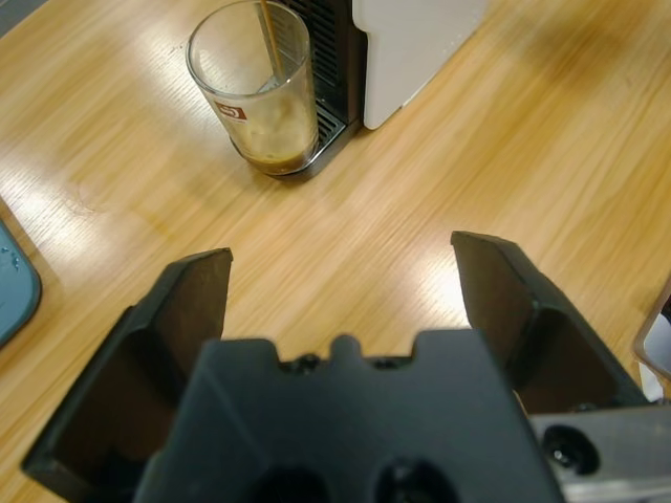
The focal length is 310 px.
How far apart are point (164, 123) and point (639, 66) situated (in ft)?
1.551

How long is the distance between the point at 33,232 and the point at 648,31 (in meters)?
0.642

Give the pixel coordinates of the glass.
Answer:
[256, 88]

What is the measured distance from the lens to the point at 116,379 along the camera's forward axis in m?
0.067

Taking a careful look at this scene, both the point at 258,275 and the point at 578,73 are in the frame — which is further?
the point at 578,73

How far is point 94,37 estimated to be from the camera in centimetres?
31.7

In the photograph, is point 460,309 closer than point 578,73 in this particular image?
Yes

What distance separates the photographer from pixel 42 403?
231 mm

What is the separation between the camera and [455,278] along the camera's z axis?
25.1 centimetres

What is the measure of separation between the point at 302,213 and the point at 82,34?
0.322 m

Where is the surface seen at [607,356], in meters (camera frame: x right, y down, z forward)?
(0.054, 0.017, 0.063)

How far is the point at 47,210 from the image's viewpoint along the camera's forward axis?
0.270 m

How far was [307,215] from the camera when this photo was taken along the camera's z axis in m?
0.266

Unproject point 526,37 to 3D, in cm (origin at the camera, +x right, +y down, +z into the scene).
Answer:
(18.7, -23.7, 31.0)

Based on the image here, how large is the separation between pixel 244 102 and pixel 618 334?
12.24 inches

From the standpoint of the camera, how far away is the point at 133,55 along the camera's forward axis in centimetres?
31.0

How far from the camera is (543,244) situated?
0.843ft

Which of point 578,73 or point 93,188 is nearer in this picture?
point 93,188
